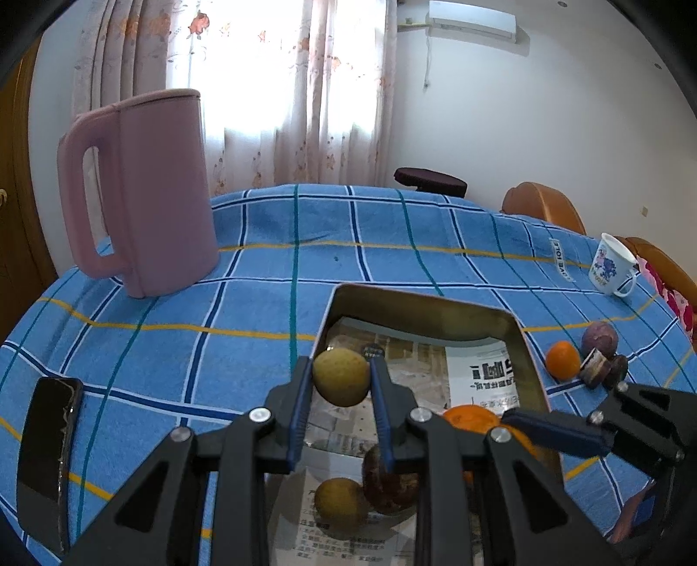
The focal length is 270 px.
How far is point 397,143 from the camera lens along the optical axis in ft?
7.184

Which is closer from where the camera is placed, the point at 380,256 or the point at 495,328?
the point at 495,328

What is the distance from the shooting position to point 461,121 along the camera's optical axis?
1828mm

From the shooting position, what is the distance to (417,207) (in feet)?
1.198

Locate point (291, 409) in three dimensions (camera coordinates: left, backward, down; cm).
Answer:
(1.6, -8.2, 3.7)

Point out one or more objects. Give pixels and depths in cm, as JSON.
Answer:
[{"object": "yellow-green fruit", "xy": [341, 377], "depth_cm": 10.6}, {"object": "pink jug", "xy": [144, 191], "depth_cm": 18.5}, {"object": "metal tin", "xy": [524, 366], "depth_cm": 15.3}, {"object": "blue checked tablecloth", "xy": [262, 243], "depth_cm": 33.5}]

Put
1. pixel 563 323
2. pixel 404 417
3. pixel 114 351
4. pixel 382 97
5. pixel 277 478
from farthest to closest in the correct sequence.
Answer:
1. pixel 382 97
2. pixel 563 323
3. pixel 114 351
4. pixel 277 478
5. pixel 404 417

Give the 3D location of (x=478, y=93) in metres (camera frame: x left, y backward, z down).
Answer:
(-1.227, -1.597, -1.812)

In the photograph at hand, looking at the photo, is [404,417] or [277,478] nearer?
[404,417]

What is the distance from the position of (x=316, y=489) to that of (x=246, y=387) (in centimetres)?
8.3

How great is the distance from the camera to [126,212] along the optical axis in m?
0.184

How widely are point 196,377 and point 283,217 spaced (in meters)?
0.246

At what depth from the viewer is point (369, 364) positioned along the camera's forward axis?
116mm

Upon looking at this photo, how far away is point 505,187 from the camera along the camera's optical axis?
1.953m

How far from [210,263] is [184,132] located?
0.154 meters

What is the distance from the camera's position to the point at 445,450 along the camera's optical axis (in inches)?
2.39

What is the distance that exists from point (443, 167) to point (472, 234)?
2.231m

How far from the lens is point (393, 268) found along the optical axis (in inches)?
12.24
